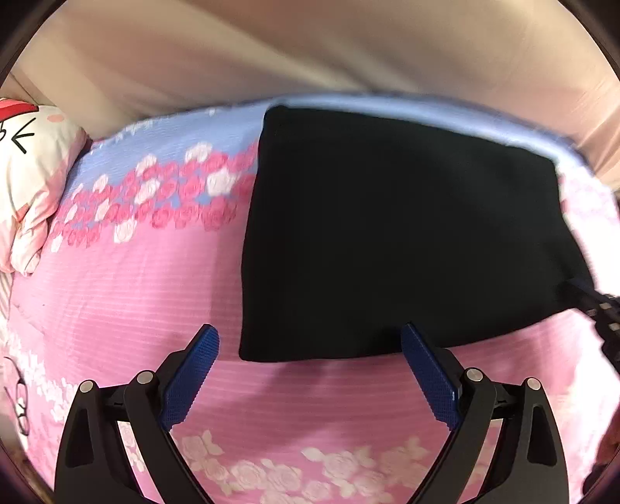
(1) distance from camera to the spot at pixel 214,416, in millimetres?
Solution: 133 millimetres.
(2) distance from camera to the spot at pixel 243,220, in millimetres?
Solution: 199 millimetres.
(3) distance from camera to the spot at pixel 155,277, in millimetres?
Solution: 181 millimetres.
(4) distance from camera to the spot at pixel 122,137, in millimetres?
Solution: 287 millimetres.
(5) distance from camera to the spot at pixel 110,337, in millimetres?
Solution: 157 millimetres.
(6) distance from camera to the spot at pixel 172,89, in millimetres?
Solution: 232 millimetres.
